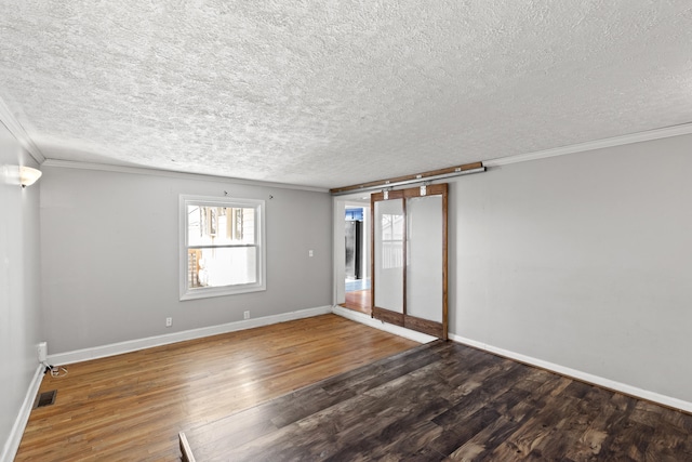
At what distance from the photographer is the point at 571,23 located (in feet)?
4.13

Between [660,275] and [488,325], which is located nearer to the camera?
[660,275]

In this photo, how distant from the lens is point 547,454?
80.7 inches

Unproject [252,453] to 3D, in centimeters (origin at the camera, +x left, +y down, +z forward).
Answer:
(61, 144, 202)

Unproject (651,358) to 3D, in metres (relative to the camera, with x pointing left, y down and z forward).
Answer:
(-2.63, 1.10, 2.68)

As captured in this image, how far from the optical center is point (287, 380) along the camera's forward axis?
3271mm

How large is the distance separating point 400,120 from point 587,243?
226cm

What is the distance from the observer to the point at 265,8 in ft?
3.79

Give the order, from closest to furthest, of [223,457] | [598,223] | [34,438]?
[223,457]
[34,438]
[598,223]

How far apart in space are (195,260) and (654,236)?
5.38m

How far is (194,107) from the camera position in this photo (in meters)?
2.11

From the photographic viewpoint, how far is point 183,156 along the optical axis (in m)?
3.44

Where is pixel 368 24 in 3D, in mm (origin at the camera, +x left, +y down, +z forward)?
(-90, -834, 1261)

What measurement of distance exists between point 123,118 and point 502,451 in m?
3.54

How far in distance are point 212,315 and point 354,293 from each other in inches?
135

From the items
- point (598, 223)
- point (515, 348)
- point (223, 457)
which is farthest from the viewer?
point (515, 348)

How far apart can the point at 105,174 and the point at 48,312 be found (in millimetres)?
1720

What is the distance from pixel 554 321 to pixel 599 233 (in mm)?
1000

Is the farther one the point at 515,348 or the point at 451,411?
the point at 515,348

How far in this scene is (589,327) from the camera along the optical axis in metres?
3.02

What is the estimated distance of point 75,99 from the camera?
6.49 ft

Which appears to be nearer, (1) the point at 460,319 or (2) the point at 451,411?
(2) the point at 451,411

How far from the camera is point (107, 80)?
5.67 ft
